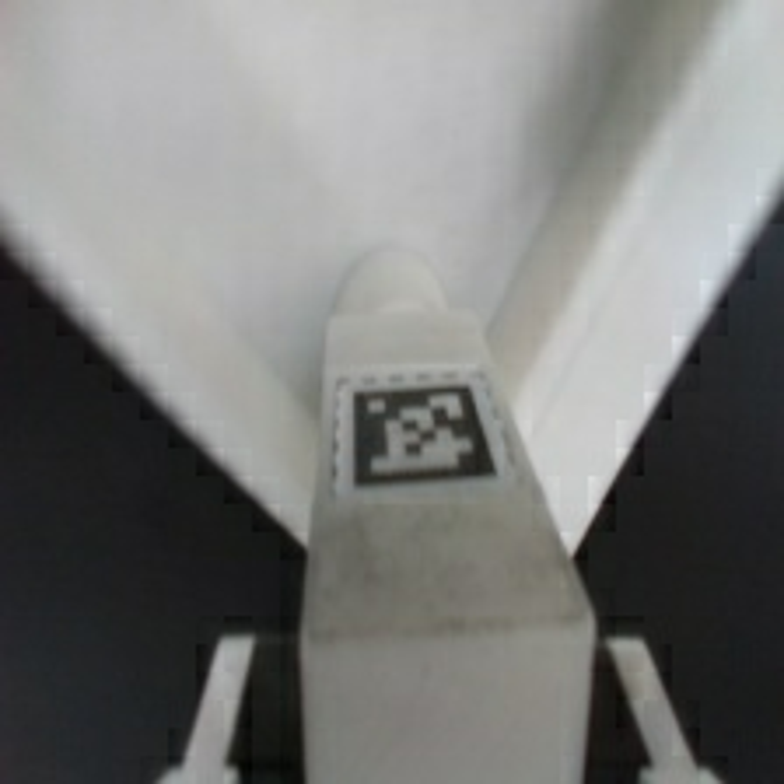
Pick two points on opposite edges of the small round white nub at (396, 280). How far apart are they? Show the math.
True size ≈ 2.4 cm
Edges: (343, 283), (437, 278)
Size in pixels = sqrt((437 - 343)^2 + (283 - 278)^2) = 94 px
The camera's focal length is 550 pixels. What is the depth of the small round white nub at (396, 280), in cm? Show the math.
Distance = focal length * true size / size in pixels = 550 * 2.4 / 94 = 14.0 cm
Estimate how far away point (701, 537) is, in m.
0.172
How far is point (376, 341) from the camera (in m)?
0.106
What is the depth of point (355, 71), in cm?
13.0
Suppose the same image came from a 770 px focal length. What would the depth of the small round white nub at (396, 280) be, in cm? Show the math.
Distance = focal length * true size / size in pixels = 770 * 2.4 / 94 = 19.7 cm
